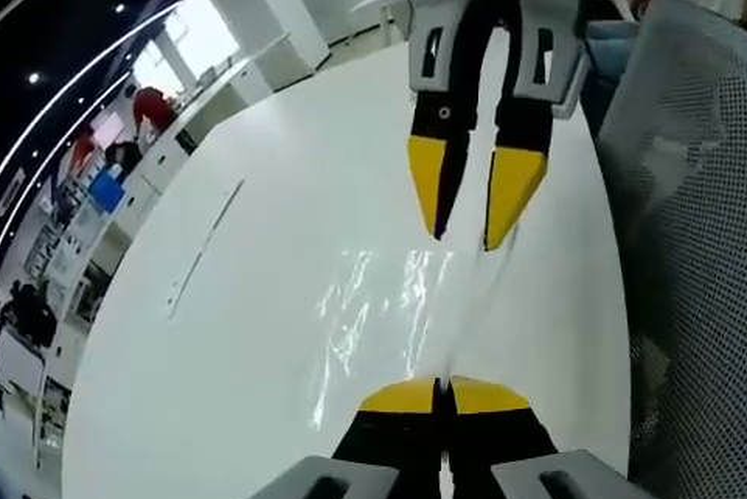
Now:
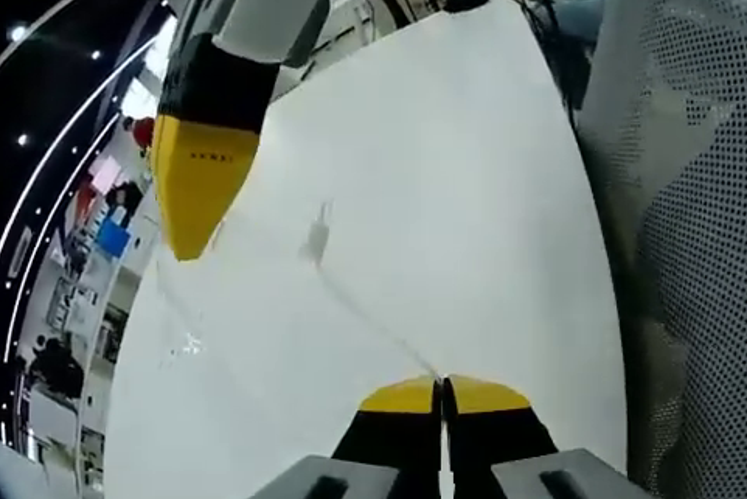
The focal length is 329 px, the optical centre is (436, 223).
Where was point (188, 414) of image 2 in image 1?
[177, 368]
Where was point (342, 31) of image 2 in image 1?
[362, 29]
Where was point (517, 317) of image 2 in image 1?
[538, 292]
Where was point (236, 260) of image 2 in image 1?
[252, 224]
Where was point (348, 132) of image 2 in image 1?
[381, 122]
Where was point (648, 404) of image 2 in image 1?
[644, 376]
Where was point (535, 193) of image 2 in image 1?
[557, 194]
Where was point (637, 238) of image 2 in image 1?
[641, 239]
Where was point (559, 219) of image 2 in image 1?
[577, 217]
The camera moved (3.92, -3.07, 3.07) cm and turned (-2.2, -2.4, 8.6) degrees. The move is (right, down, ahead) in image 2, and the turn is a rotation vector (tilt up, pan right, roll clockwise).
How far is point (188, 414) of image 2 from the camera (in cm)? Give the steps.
Same point in image 1: (177, 368)
Lens distortion: too large to triangulate
Depth by eye: about 29.4 cm
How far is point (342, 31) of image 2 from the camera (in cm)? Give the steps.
Same point in image 1: (362, 29)
Lens distortion: too large to triangulate
Depth by eye: about 394.7 cm
